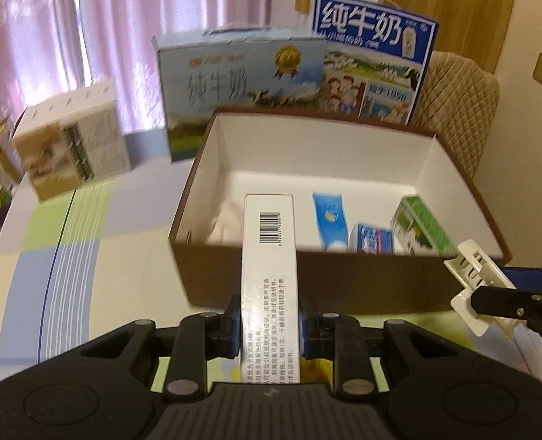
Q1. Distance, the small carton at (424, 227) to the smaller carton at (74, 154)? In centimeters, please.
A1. Roughly 51.3 cm.

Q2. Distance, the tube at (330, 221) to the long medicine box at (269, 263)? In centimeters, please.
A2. Roughly 27.5 cm.

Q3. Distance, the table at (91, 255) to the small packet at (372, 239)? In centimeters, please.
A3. Roughly 36.8 cm.

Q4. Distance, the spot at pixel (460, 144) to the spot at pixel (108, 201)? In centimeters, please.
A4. Roughly 91.6 cm.

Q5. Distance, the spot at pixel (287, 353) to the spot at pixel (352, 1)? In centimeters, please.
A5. Roughly 54.3 cm.

